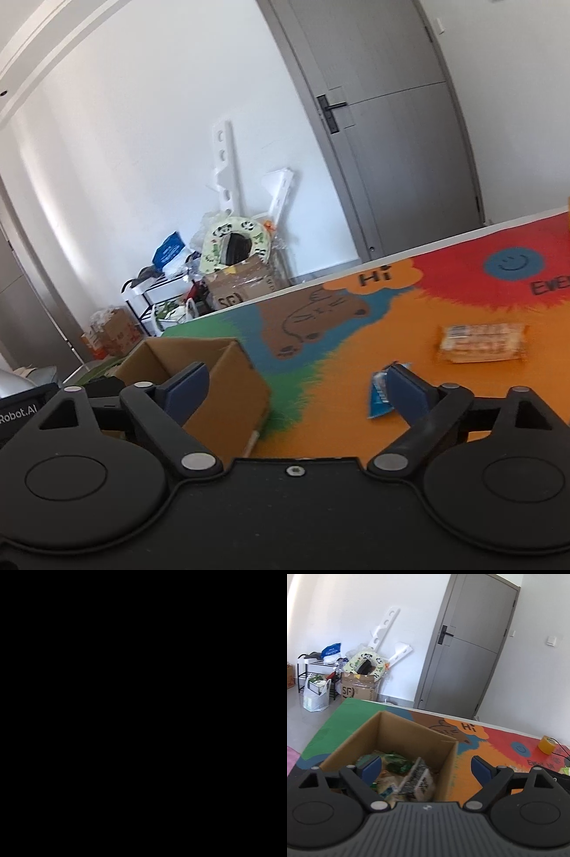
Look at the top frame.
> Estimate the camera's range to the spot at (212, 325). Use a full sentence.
The photo places the spot at (212, 325) at a depth of 1.9 feet.
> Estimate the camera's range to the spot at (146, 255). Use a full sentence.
The photo places the spot at (146, 255) at a depth of 7.1 feet.
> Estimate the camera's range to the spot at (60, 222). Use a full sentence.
The photo places the spot at (60, 222) at a depth of 7.0 feet.
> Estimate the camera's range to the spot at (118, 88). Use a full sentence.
The photo places the spot at (118, 88) at a depth of 5.3 feet.
